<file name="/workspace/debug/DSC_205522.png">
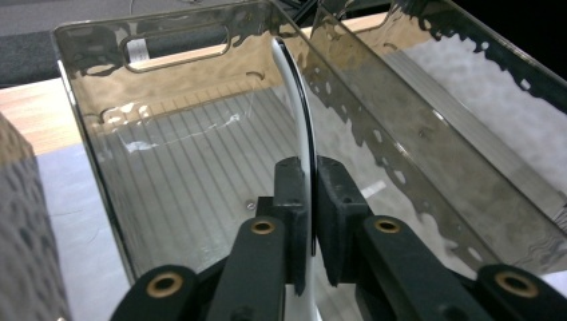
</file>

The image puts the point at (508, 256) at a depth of 19.1 centimeters.
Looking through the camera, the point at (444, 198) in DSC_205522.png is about 15.6 centimeters away.
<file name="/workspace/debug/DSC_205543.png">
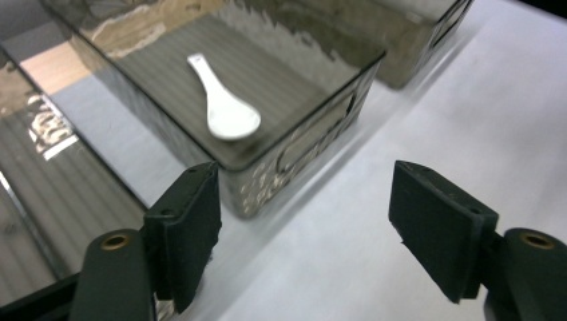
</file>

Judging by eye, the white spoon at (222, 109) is 25.2 centimeters from the camera.
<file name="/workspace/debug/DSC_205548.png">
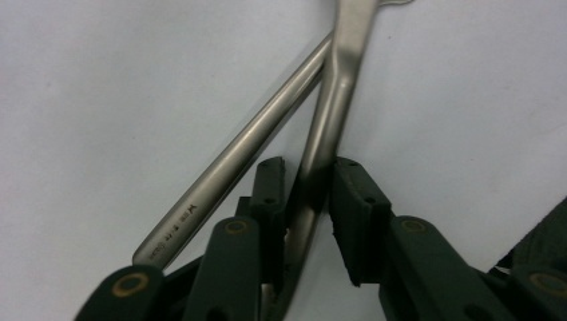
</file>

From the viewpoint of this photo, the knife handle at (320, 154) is 9.0 centimeters away.
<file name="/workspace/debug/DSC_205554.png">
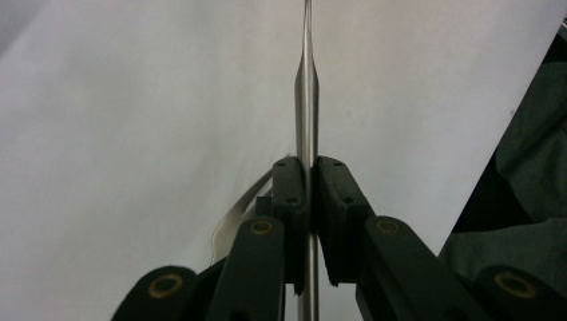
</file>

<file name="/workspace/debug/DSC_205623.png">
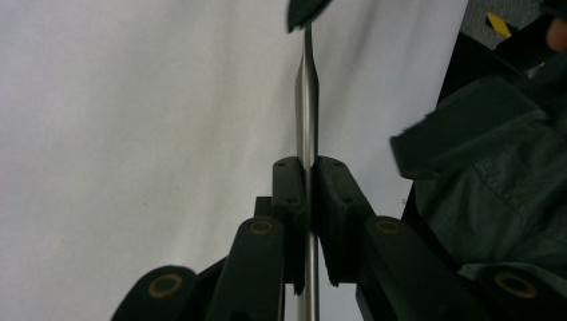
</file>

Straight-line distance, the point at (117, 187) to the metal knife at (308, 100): 11.1 centimeters.
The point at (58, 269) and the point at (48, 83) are 8.9 centimeters apart.
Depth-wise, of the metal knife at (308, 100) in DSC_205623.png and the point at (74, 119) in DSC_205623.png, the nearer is the metal knife at (308, 100) in DSC_205623.png.
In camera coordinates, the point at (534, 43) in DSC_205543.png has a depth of 35.2 centimeters.
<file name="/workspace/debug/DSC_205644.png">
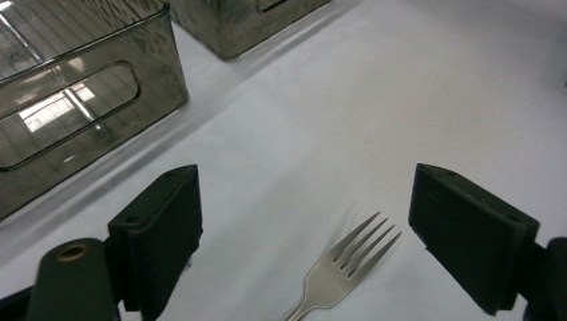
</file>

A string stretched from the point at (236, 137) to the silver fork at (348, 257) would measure 11.1 centimeters.
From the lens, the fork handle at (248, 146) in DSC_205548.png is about 10.4 centimeters away.
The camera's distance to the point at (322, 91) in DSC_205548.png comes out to 9.6 centimeters.
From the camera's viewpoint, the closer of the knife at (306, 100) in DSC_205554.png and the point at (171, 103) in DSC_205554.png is the knife at (306, 100) in DSC_205554.png.
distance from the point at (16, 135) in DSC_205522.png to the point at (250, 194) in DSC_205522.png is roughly 15.8 centimeters
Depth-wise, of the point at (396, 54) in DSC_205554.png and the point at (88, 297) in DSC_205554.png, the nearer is the point at (88, 297) in DSC_205554.png.
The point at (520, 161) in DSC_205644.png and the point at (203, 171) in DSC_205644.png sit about 23.7 centimeters from each other.
